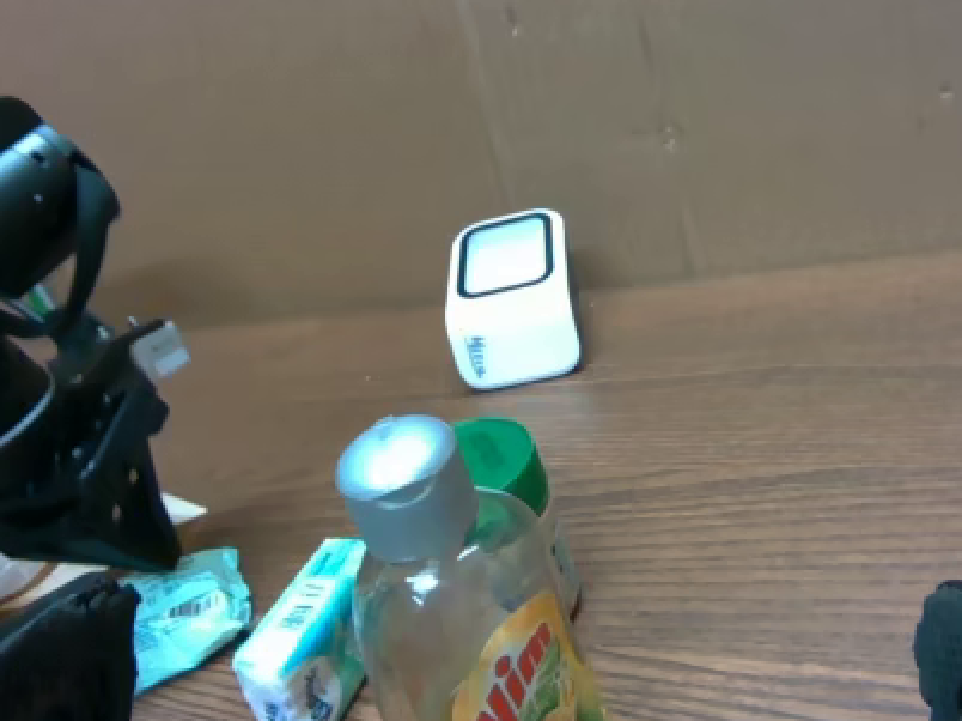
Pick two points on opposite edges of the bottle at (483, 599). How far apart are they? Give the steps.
True size ≈ 5.4 cm
Opposite edges: (359, 644), (555, 574)
Size in the image = √((555 - 359)² + (644 - 574)²) = 208 px
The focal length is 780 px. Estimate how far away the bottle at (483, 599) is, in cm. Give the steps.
Depth = focal length × true size / size in the image = 780 × 5.4 / 208 = 20.2 cm
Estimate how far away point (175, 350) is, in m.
0.426
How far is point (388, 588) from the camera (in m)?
0.191
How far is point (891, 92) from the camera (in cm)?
51.9
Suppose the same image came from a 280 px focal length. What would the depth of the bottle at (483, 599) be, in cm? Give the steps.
Depth = focal length × true size / size in the image = 280 × 5.4 / 208 = 7.3 cm
